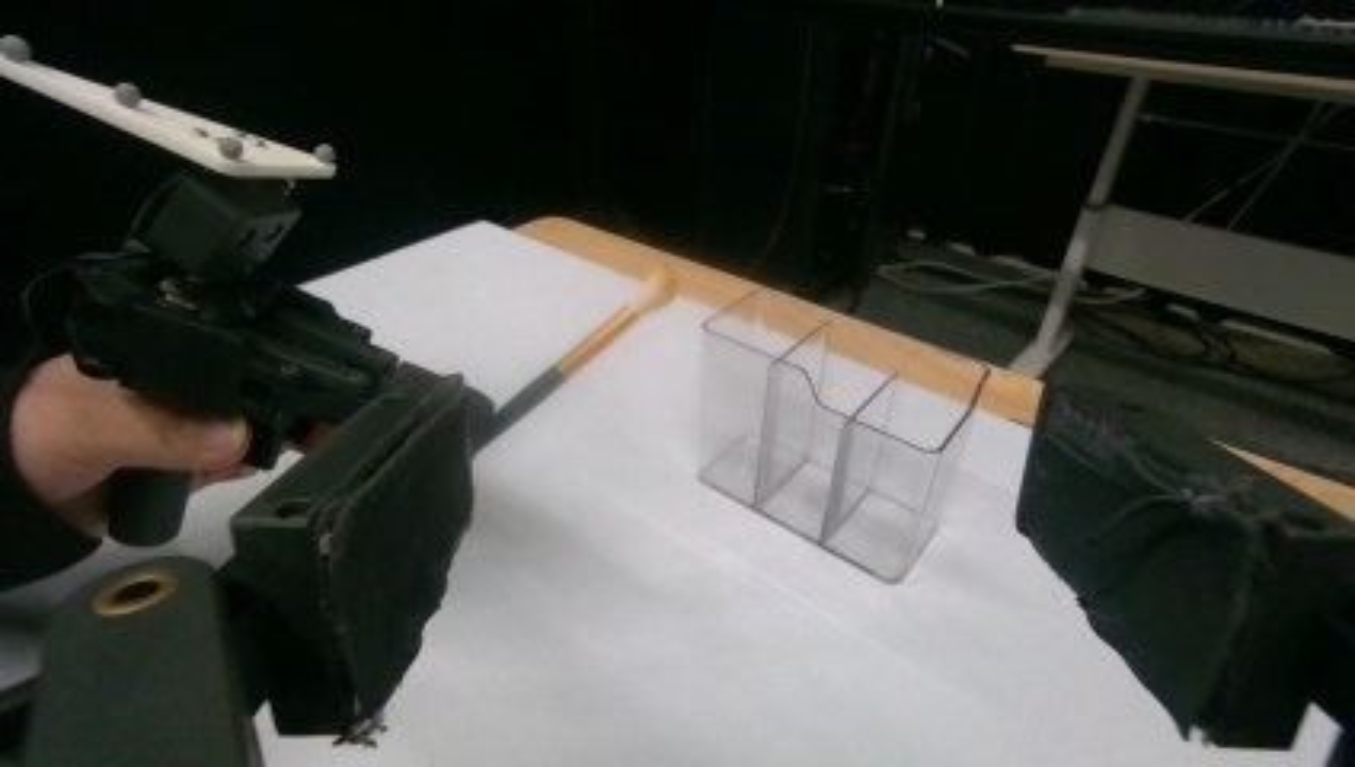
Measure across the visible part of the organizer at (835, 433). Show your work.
True size ≈ 10.6 cm
Opposite edges: (786, 525), (852, 335)
Apparent size = √((852 − 786)² + (525 − 335)²) = 201 px
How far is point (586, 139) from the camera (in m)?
1.586
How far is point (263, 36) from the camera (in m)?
1.032
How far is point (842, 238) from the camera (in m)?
1.892
